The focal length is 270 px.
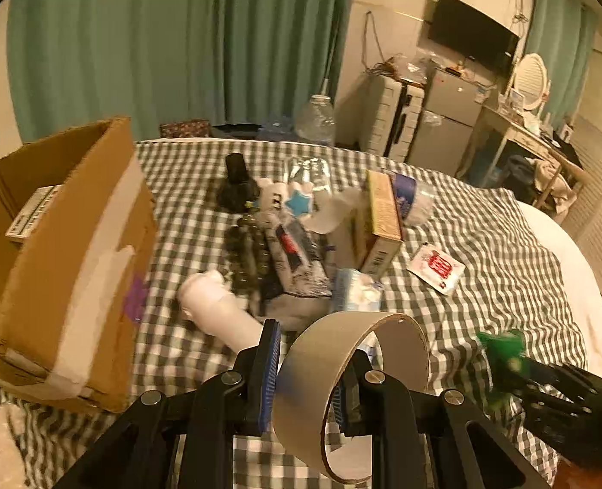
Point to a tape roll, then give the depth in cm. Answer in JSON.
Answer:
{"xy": [305, 390], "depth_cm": 8.1}

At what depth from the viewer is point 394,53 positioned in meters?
1.385

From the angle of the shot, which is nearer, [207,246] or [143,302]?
[143,302]

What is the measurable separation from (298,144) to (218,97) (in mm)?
1702

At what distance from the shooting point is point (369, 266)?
0.247 m

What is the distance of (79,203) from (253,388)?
6.02 inches

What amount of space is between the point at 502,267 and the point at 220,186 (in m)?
0.422

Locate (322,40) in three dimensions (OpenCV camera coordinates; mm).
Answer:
(147, -1412, 1422)

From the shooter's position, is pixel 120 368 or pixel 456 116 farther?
pixel 456 116

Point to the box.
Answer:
(60, 258)

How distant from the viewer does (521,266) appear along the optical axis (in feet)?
1.018

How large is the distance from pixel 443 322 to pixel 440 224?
0.161m

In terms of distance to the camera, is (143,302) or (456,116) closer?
(143,302)

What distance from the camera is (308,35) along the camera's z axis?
1397 millimetres

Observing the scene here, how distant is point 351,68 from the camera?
151.4 cm

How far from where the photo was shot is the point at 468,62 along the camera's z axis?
126.7 centimetres

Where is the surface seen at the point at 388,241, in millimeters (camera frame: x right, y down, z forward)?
(75, -3, 218)

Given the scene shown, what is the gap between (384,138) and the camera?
4.847 feet

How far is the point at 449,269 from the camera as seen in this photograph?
0.279 meters
